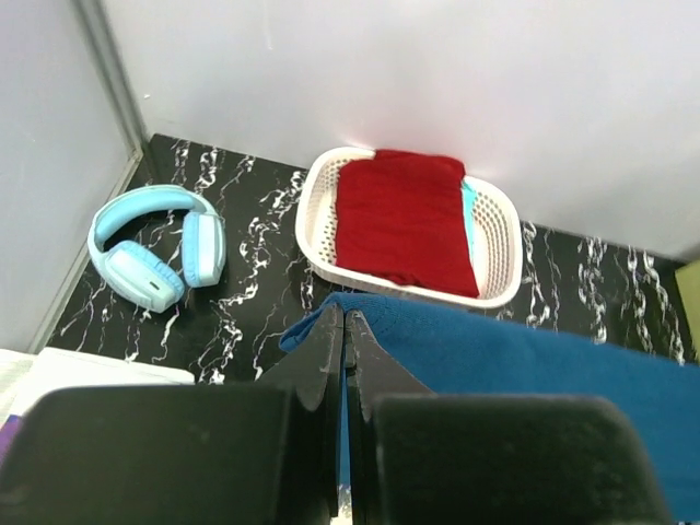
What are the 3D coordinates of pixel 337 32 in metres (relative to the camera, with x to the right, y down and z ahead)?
(-0.018, -0.302, 0.545)

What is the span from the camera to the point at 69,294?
610 mm

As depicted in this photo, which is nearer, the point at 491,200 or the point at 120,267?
the point at 120,267

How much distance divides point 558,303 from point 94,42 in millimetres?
831

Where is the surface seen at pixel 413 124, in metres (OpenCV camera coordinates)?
(0.097, -0.221, 0.659)

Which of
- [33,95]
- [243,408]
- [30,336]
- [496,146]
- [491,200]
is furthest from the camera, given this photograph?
[491,200]

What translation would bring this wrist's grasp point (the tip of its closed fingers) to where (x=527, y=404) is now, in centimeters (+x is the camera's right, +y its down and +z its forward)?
(1.6, -0.8, -11.5)

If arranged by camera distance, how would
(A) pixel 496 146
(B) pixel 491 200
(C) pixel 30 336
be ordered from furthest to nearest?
1. (B) pixel 491 200
2. (A) pixel 496 146
3. (C) pixel 30 336

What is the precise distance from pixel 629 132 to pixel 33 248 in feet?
2.79

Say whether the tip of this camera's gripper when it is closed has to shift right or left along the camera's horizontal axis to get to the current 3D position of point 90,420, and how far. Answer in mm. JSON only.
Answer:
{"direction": "left", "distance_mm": 18}

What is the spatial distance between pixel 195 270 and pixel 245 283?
101 millimetres

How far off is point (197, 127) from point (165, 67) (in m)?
0.12

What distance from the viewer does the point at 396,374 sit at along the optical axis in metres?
0.09

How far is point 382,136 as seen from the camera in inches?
27.24

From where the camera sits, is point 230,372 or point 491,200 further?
point 491,200

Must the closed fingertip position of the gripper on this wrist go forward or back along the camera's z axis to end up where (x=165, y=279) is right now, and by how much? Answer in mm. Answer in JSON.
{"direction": "forward", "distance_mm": 413}

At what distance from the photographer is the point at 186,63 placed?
62.0 centimetres

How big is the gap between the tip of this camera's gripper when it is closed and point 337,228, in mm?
558

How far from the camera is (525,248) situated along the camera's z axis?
80.0cm

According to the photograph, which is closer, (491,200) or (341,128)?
(341,128)

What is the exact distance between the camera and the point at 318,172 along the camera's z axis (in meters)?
0.69

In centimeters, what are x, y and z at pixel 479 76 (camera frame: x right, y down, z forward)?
(17.2, -25.6, 57.0)

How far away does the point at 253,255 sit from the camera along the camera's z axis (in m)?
0.69

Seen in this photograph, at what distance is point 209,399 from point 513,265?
69.6 cm

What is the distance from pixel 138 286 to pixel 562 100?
62.5cm

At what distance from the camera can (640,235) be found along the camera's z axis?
0.82 m

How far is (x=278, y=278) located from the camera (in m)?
0.68
